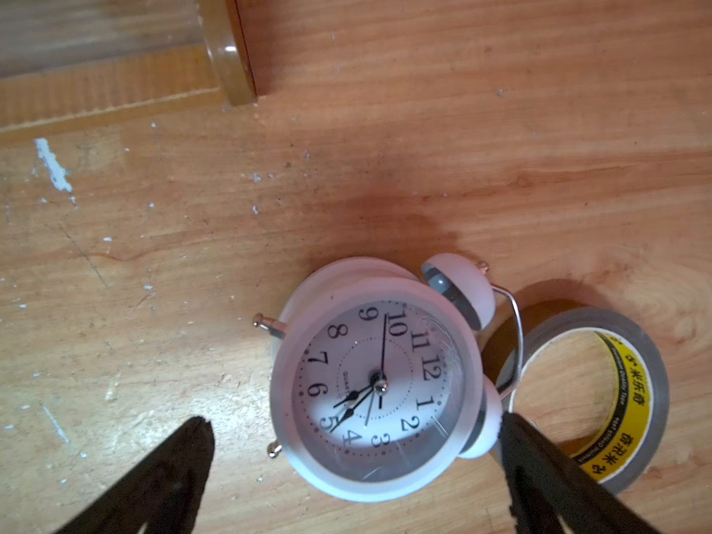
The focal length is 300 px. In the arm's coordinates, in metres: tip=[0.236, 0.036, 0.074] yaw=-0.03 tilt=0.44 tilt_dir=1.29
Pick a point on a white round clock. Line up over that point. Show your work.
White round clock: at (385, 398)
Going straight down, the gripper lands at: (350, 402)
Offset right in the image ~ 0.014 m
Offset up in the image ~ 0.000 m
Image right, in the arm's axes = (cos(yaw), sin(yaw)) = (cos(-0.03), sin(-0.03)) = (1.000, -0.030)
Image up, in the arm's axes = (-sin(yaw), cos(yaw)) = (0.030, 1.000)
Move = offset right * image right + offset up * image up = 0.014 * (1.000, -0.030) + 0.000 * (0.030, 1.000) = (0.014, 0.000) m
Goal = tip + move = (0.236, 0.036) + (0.014, 0.000) = (0.250, 0.036) m
Distance to move = sqrt(0.014**2 + 0.000**2) = 0.014 m
Already lined up (within 0.02 m)? 0.014 < 0.02, so yes
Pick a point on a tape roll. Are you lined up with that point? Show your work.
Tape roll: at (614, 456)
Going straight down, the gripper lands at: (350, 402)
Offset right in the image ~ 0.153 m
Offset up in the image ~ -0.053 m
Image right, in the arm's axes = (cos(yaw), sin(yaw)) = (cos(-0.03), sin(-0.03)) = (1.000, -0.030)
Image up, in the arm's axes = (-sin(yaw), cos(yaw)) = (0.030, 1.000)
Move = offset right * image right + offset up * image up = 0.153 * (1.000, -0.030) + (-0.053) * (0.030, 1.000) = (0.151, -0.058) m
Goal = tip + move = (0.236, 0.036) + (0.151, -0.058) = (0.387, -0.022) m
Distance to move = sqrt(0.151**2 + (-0.058)**2) = 0.162 m
Lined up (within 0.02 m)? 0.162 >= 0.02, so no
